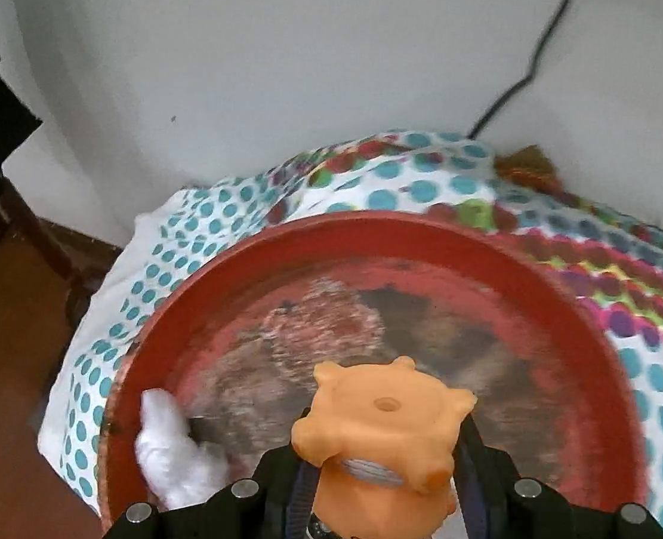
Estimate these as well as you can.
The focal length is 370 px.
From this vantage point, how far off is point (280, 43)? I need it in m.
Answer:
0.357 m.
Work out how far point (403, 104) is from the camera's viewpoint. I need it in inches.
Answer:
14.0 in.
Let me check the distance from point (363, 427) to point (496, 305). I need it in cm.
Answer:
19.1 cm.
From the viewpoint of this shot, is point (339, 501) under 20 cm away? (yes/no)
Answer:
Yes.
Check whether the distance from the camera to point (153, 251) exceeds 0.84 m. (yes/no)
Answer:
No.
